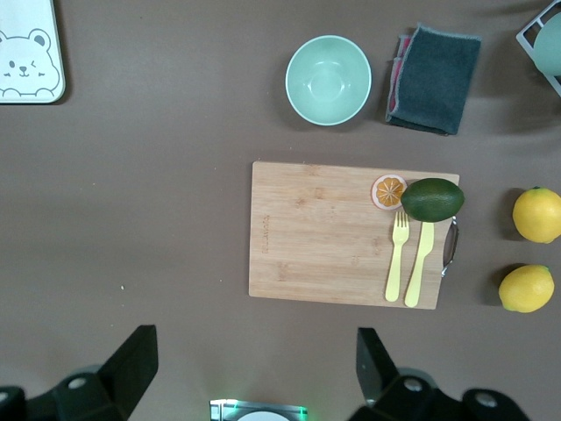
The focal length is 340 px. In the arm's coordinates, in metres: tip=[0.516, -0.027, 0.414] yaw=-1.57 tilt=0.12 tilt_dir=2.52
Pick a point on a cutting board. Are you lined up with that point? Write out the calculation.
Cutting board: at (322, 246)
Spot straight below the gripper: (290, 196)
Offset right in the picture ~ 0.052 m
Offset up in the picture ~ -0.085 m
Picture right, in the arm's axes = (cos(yaw), sin(yaw)) = (cos(-1.57), sin(-1.57)) = (0.001, -1.000)
Picture up, in the arm's axes = (-sin(yaw), cos(yaw)) = (1.000, 0.001)
Move = offset right * picture right + offset up * picture up = 0.052 * (0.001, -1.000) + (-0.085) * (1.000, 0.001) = (-0.085, -0.052) m
New position = tip + move = (0.516, -0.027) + (-0.085, -0.052) = (0.431, -0.079) m
Distance to move = sqrt((-0.085)**2 + (-0.052)**2) = 0.100 m
Lined up (within 0.02 m)? 0.100 >= 0.02, so no
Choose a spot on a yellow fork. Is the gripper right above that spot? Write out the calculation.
Yellow fork: at (400, 236)
Spot straight below the gripper: (290, 196)
Offset right in the picture ~ 0.178 m
Offset up in the picture ~ -0.065 m
Picture right, in the arm's axes = (cos(yaw), sin(yaw)) = (cos(-1.57), sin(-1.57)) = (0.001, -1.000)
Picture up, in the arm's axes = (-sin(yaw), cos(yaw)) = (1.000, 0.001)
Move = offset right * picture right + offset up * picture up = 0.178 * (0.001, -1.000) + (-0.065) * (1.000, 0.001) = (-0.065, -0.178) m
New position = tip + move = (0.516, -0.027) + (-0.065, -0.178) = (0.451, -0.205) m
Distance to move = sqrt((-0.065)**2 + (-0.178)**2) = 0.189 m
Lined up (within 0.02 m)? 0.189 >= 0.02, so no
